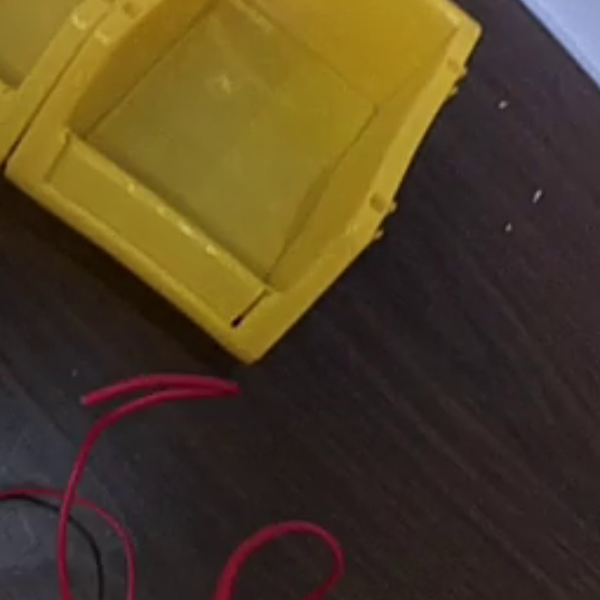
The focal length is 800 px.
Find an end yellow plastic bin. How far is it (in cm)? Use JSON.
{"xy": [234, 125], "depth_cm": 36.5}
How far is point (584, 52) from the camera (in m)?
0.526
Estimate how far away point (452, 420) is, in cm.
35.7
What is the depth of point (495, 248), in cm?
40.5
